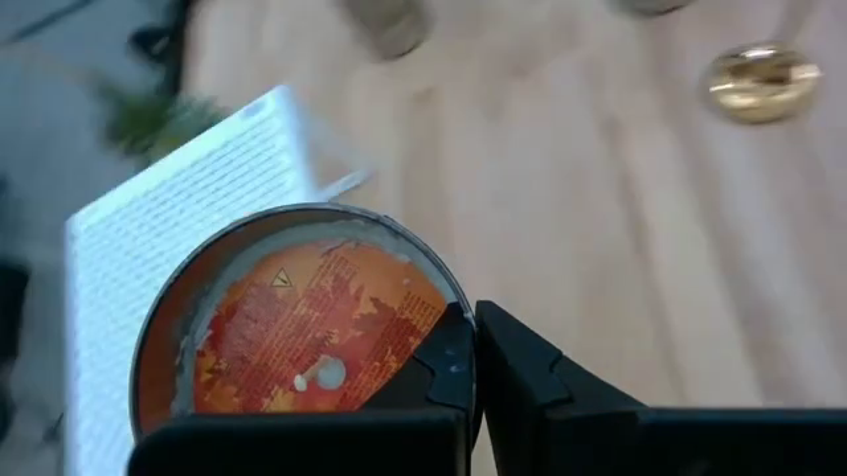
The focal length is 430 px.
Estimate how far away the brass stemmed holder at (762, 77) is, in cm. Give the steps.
Physical size ≈ 6.2 cm
Opposite edges: (757, 44), (806, 104)
Apparent size = sqrt((806 - 757)^2 + (104 - 44)^2) = 77 px
Depth = focal length * physical size / apparent size = 430 * 6.2 / 77 = 34.6 cm
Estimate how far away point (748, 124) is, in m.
0.322
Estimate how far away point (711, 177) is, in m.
0.321
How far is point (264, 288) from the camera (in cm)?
12.4
